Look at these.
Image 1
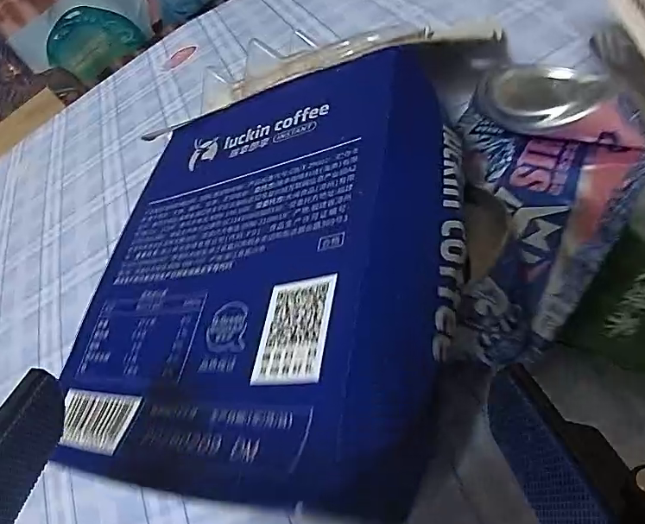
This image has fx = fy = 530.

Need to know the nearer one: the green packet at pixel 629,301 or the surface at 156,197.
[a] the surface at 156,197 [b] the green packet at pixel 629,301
b
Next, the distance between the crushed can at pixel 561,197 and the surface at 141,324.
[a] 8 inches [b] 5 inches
b
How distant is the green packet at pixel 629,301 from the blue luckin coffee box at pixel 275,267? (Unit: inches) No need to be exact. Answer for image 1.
4 inches
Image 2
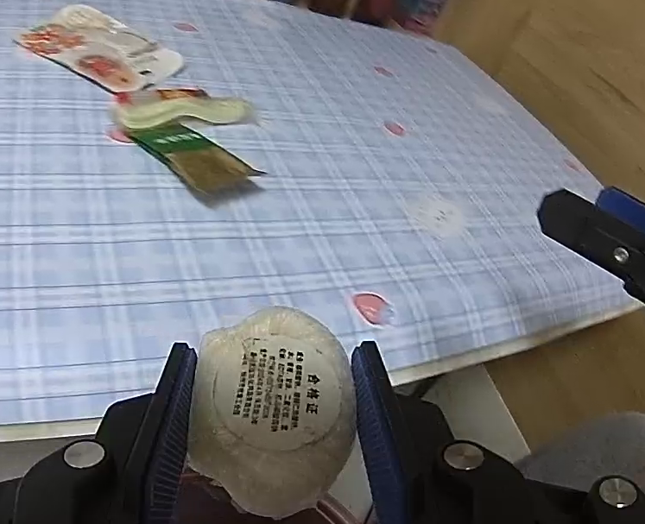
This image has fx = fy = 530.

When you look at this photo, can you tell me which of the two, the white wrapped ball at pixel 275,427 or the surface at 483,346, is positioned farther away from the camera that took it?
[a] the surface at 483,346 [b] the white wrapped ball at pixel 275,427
a
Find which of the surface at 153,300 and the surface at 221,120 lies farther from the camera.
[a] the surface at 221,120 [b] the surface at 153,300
a
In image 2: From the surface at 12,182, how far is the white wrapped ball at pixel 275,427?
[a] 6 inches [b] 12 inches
b
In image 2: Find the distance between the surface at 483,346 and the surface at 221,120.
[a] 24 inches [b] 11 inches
b
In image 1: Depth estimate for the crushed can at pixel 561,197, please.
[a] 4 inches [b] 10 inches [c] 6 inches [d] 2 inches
c
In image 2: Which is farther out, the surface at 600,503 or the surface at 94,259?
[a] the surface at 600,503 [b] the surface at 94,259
b
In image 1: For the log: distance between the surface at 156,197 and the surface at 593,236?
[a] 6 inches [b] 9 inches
a
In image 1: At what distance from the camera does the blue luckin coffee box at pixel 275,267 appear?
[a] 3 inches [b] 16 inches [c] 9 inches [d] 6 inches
d
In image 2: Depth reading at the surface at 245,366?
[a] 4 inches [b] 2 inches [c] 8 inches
a
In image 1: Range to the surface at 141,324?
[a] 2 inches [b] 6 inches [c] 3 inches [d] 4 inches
b
